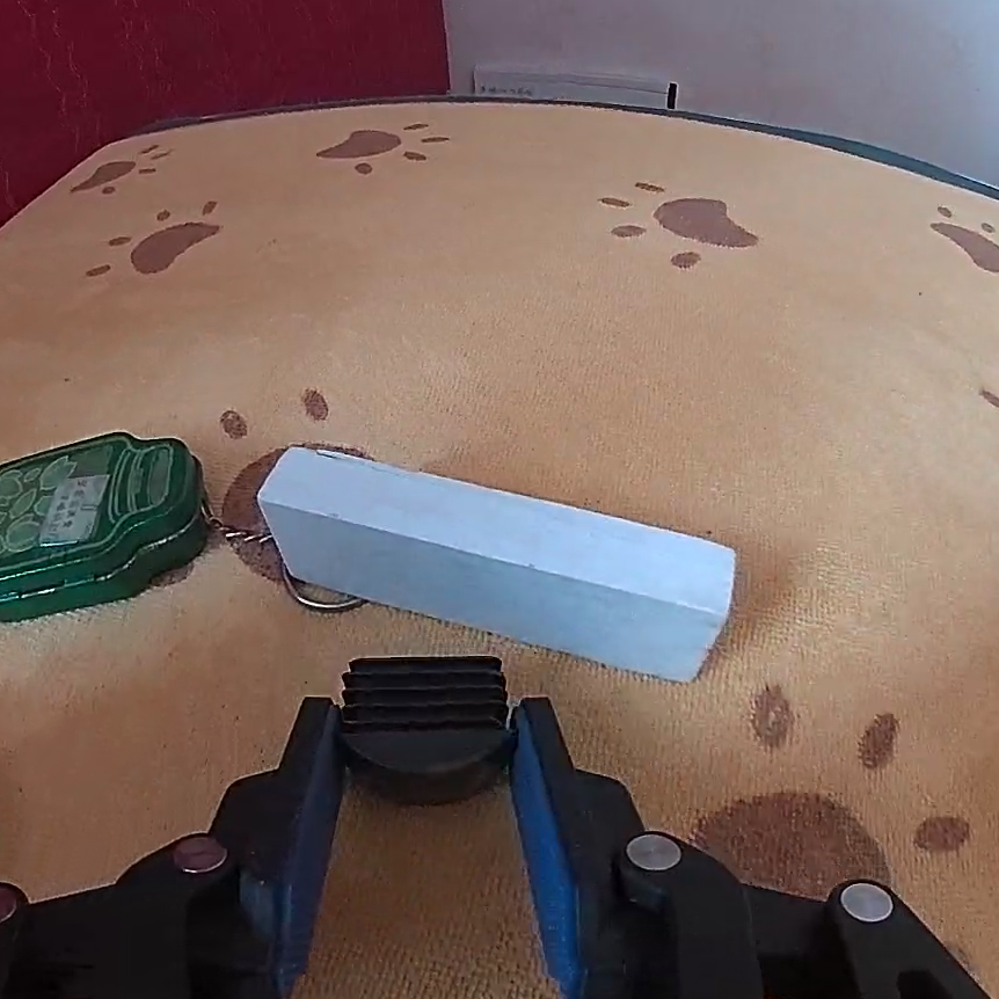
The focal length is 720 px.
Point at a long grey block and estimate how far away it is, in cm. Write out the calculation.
Pixel: (496, 559)
Endpoints: (258, 503), (727, 620)
Size in the image = sqrt((727 - 258)**2 + (620 - 503)**2) = 483 px
Actual size ~ 9.0 cm
Distance = focal length * actual size / size in the image = 720 * 9.0 / 483 = 13.4 cm
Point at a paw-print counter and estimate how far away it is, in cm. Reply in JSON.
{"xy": [832, 367], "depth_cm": 19.0}
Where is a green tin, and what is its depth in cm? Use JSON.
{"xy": [87, 524], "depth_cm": 15.3}
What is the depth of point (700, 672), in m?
0.137
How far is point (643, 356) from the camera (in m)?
0.197
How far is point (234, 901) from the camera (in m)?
0.075
